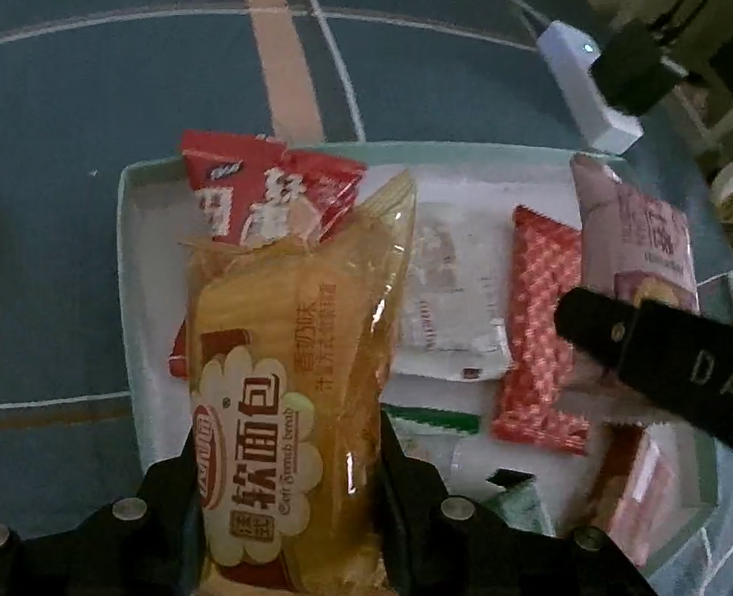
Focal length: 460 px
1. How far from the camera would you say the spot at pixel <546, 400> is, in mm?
197 mm
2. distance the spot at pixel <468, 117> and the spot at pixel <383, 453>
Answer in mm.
226 mm
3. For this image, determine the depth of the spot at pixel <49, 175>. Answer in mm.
167 mm
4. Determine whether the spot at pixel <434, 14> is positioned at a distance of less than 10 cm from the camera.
no
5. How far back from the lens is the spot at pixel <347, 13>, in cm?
26.6 cm
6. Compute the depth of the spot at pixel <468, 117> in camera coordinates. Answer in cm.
26.2 cm
